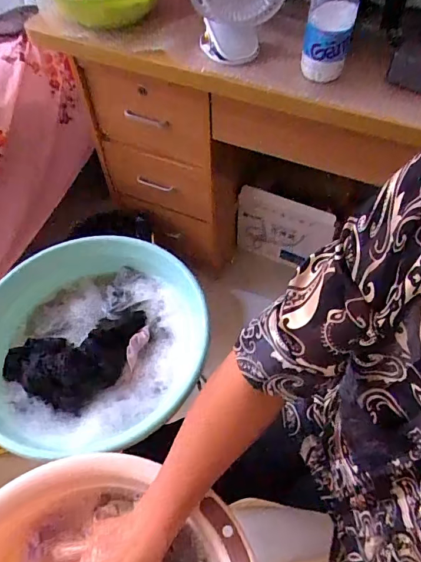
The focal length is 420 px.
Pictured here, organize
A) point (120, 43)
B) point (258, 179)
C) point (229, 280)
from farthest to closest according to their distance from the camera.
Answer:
point (229, 280), point (258, 179), point (120, 43)

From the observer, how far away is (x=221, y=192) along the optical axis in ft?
4.003

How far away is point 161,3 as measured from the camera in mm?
831

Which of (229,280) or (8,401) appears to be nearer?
(8,401)

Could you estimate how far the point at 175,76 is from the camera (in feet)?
2.528

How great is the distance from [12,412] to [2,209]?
62.4 centimetres

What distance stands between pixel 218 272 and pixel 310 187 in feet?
1.362

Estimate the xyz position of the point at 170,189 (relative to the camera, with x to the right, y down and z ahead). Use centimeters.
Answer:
(-10.7, -24.7, 112.5)

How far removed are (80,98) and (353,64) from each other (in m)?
0.820

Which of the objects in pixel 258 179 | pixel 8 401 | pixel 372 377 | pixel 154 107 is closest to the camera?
pixel 372 377

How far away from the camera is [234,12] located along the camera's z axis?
0.693 meters

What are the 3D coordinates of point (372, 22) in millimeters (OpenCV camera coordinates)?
(267, -426, 660)

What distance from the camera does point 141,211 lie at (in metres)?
1.218

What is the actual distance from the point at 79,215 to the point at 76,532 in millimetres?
845

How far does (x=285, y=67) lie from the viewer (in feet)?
2.392

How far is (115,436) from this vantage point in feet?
1.857

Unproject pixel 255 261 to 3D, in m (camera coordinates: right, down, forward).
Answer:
(0.156, -0.067, 1.430)

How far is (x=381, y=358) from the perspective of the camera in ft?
0.957

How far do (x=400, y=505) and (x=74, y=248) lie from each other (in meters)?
0.598

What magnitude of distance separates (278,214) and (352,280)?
0.943 m

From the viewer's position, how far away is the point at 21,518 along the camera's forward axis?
53.0cm

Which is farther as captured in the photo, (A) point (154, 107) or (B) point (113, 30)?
(A) point (154, 107)

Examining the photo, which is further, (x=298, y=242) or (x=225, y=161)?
(x=298, y=242)
